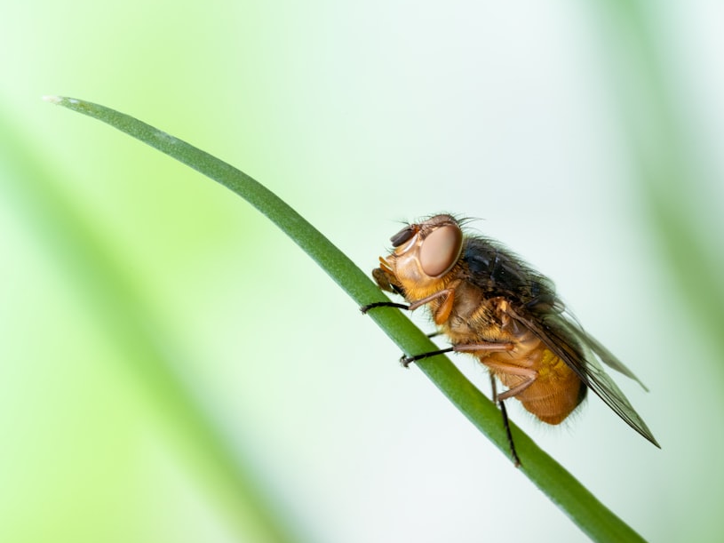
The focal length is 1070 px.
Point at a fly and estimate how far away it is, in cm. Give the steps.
Pixel: (503, 321)
Edge pixels: (393, 235), (657, 446)
Size in pixels = √((657 - 393)² + (446 - 235)²) = 338 px
Physical size ≈ 1.2 cm
Depth = focal length × physical size / size in pixels = 1070 × 1.2 / 338 = 3.8 cm
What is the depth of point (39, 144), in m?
0.04
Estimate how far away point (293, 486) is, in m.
0.05
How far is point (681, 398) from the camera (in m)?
0.05
